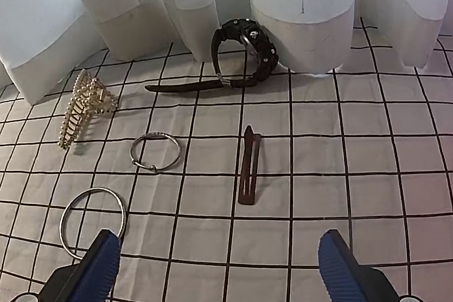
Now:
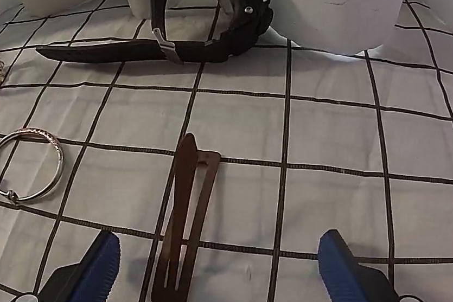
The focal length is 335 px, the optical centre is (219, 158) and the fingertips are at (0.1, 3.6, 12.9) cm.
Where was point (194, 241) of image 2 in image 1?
[254, 174]
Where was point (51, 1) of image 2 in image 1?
[133, 51]
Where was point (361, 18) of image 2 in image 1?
[325, 54]
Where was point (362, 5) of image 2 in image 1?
[324, 48]
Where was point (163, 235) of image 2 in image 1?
[239, 173]
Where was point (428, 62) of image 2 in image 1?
[372, 70]
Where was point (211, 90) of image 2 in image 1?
[250, 102]
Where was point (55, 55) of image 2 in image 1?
[156, 90]
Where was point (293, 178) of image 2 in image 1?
[297, 141]
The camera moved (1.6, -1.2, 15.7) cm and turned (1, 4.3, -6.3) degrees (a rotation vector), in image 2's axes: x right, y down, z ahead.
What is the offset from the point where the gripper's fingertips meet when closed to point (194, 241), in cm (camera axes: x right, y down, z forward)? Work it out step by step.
Same point in image 1: (254, 174)
Lens distortion: small
With the camera's turn undone = (254, 174) rotated by (-1, -4.3, 6.3) degrees = (227, 182)
Parallax in y = 182 − 241 = -59 px
Pixels from centre = 182 − 158 = 24 px
Depth = (focal length × move down − pixels from centre × move ahead) / parallax = (335 × (-1.2) − 24 × 15.7) / (-59) = (-402 − 376.8) / (-59) = -778.8 / (-59) = 13.2 cm
Right of the camera = (x − centre x) × depth / focal length = (194 − 219) × 13.2 / 335 = -1.0 cm
Down from the camera = (y − centre y) × depth / focal length = (241 − 158) × 13.2 / 335 = 3.3 cm
From the fingertips = (right, down, depth) − fingertips = (-1.0, 3.3, 13.2) − (0.1, 3.6, 12.9) = (-1.1, -0.3, 0.3) cm
Between the fingers? yes
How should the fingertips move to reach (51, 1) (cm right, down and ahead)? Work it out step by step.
Same point in image 1: (133, 51)
Lens distortion: too large to triangulate
Estimated depth ≈ 21.9 cm
Right of the camera ≈ -13.2 cm
Down from the camera ≈ -12.3 cm
From the fingertips = (right, down, depth) − fingertips = (-13.2, -12.3, 21.9) − (0.1, 3.6, 12.9) = (-13.3, -15.9, 9.0) cm
Between the fingers? no
